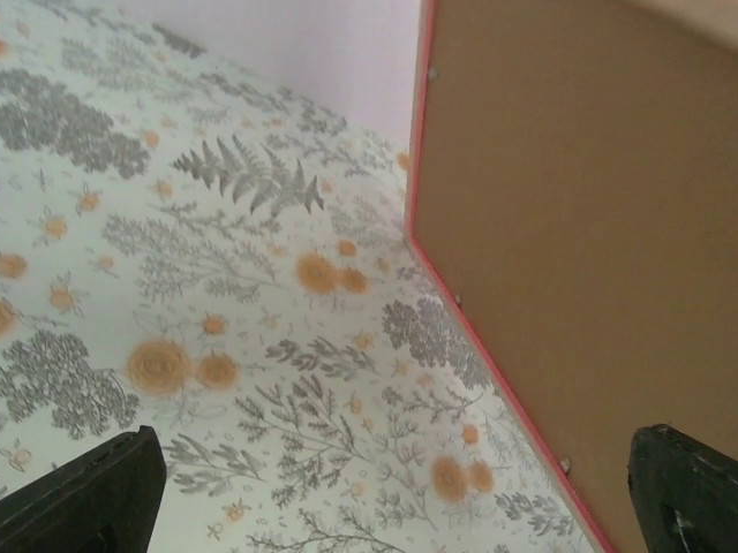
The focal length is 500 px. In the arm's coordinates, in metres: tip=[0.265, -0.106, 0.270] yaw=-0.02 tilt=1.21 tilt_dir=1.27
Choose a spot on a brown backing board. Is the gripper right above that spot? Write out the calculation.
Brown backing board: pixel (645, 233)
Going straight down, the gripper lands: below the picture
Error right in the picture ~ 0.153 m
Error up in the picture ~ 0.140 m
Picture right, in the arm's axes = (cos(yaw), sin(yaw)) = (cos(-0.02), sin(-0.02)) = (1.000, -0.020)
Picture up, in the arm's axes = (-sin(yaw), cos(yaw)) = (0.020, 1.000)
Move = error right * picture right + error up * picture up = 0.153 * (1.000, -0.020) + 0.140 * (0.020, 1.000) = (0.156, 0.137) m
Goal = tip + move = (0.265, -0.106) + (0.156, 0.137) = (0.421, 0.031) m
Length of the move = sqrt(0.156**2 + 0.137**2) = 0.208 m
Lined up (within 0.02 m)? 0.208 >= 0.02, so no
